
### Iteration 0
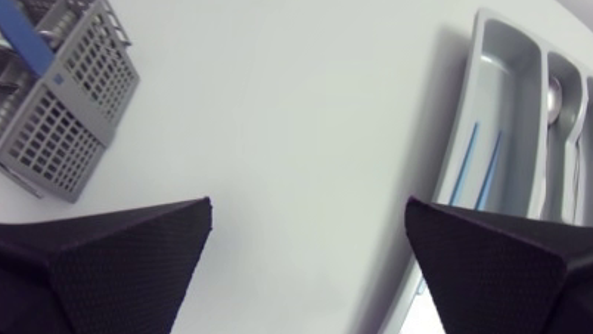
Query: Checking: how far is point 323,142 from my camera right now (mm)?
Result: Estimated at 292 millimeters.

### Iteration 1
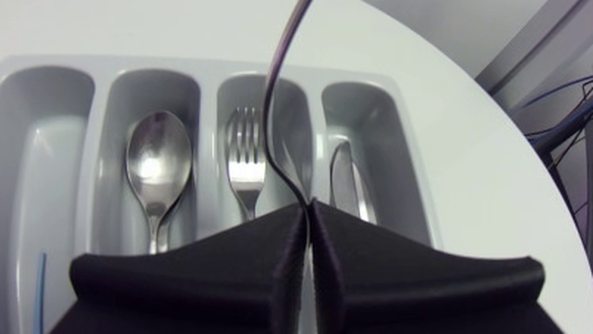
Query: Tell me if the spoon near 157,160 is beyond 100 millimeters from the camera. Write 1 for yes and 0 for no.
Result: 1
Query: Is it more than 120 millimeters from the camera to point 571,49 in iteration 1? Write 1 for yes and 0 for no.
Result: 1
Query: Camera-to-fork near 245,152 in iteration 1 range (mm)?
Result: It's roughly 215 millimeters from the lens.

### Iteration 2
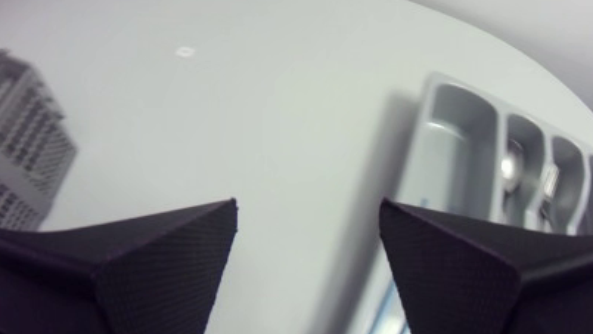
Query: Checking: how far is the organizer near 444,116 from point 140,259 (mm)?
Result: Approximately 343 millimeters.
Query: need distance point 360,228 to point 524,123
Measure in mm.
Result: They're about 210 millimeters apart.

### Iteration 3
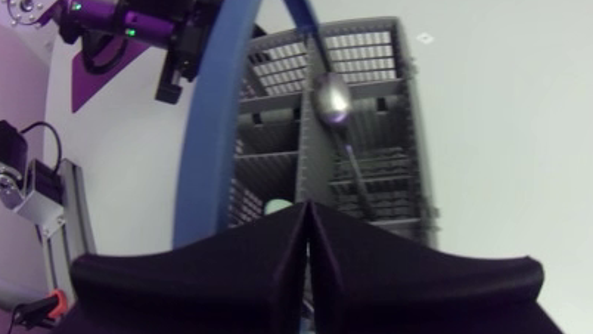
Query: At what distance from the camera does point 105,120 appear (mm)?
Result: The camera is 503 millimeters from point 105,120.
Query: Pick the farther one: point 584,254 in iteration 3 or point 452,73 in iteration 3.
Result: That would be point 452,73 in iteration 3.
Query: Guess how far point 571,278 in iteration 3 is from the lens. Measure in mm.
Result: The depth is 205 millimeters.
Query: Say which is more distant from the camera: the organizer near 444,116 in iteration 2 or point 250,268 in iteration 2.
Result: Probably the organizer near 444,116 in iteration 2.
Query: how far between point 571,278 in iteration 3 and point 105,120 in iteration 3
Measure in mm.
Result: Roughly 656 millimeters in a straight line.
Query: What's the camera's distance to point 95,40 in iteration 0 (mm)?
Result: The camera is 214 millimeters from point 95,40 in iteration 0.
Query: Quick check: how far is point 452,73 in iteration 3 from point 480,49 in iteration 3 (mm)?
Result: Looks like 54 millimeters.
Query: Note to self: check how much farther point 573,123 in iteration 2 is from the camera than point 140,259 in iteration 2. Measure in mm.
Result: The gap is 320 millimeters.
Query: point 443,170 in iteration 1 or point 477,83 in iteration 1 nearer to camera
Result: The closer one is point 443,170 in iteration 1.
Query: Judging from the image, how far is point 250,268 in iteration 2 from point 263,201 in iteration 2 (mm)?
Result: It comes to 60 millimeters.
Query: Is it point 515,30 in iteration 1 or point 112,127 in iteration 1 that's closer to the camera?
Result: Point 112,127 in iteration 1 is closest.
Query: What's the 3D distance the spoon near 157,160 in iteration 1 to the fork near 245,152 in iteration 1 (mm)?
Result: Around 57 millimeters.
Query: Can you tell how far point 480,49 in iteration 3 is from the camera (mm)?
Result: 334 millimeters from the camera.
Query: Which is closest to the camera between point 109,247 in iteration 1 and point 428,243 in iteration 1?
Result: It's point 109,247 in iteration 1.
